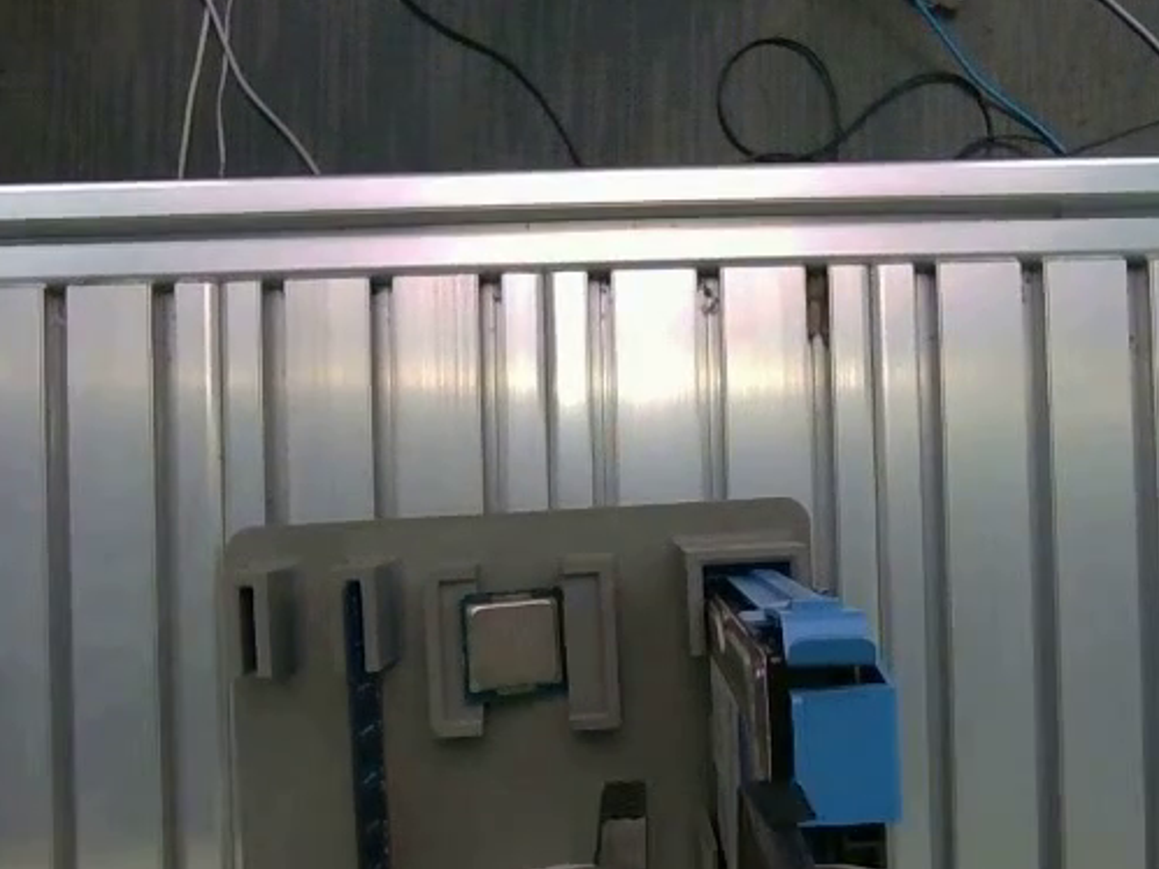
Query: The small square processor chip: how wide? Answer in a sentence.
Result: The real-world width of the small square processor chip is close to 1.3 in.
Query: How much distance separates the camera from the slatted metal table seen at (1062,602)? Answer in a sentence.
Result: The slatted metal table has a depth from the camera of 13.3 in.
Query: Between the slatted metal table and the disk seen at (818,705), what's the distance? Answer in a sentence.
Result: distance from the slatted metal table to the disk is roughly 8.0 in
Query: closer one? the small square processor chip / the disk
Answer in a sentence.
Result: Comparing how far the small square processor chip and the disk are from the camera, the nearer is the disk.
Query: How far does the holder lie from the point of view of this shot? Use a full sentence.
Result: The distance between the camera and the holder comes out to 12.8 in.
